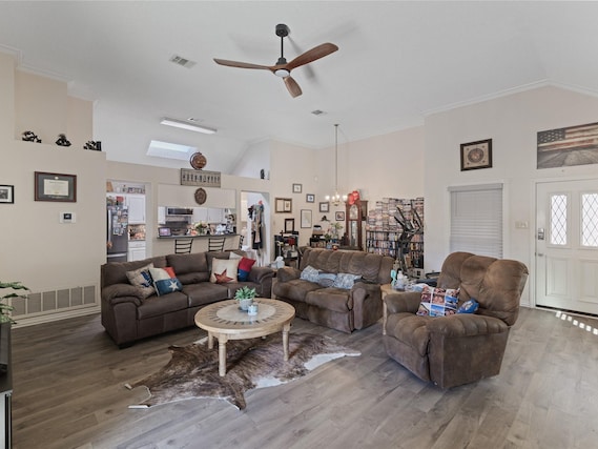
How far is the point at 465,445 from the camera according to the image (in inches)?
76.1

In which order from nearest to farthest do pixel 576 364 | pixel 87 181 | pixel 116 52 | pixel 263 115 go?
1. pixel 576 364
2. pixel 116 52
3. pixel 87 181
4. pixel 263 115

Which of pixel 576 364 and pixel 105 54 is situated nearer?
pixel 576 364

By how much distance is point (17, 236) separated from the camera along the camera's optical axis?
4.19m

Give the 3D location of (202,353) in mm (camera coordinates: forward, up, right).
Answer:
(3260, -1432, -1068)

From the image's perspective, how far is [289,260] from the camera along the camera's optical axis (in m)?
7.72

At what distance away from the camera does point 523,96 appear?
4806mm

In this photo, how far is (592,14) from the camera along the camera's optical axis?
2721mm

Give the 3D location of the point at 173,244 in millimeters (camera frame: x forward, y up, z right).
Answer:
(6592, -447, -2791)

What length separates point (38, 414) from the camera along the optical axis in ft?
7.44

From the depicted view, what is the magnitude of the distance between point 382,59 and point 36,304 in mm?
6019

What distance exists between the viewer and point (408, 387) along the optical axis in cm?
262

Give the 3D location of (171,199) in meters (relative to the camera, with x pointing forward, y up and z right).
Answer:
(6.49, 0.55, -2.79)

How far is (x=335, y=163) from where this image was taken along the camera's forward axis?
8.49m

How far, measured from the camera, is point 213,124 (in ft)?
23.4

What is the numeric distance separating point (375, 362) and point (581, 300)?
3.73m

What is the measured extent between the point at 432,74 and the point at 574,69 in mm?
1749

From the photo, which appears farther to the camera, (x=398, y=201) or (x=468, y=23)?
(x=398, y=201)

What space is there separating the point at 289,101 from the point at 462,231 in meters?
4.17

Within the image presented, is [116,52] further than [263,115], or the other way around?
[263,115]

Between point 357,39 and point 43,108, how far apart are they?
191 inches

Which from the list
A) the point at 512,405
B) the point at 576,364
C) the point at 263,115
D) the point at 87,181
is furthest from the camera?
the point at 263,115

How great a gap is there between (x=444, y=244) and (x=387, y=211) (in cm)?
174
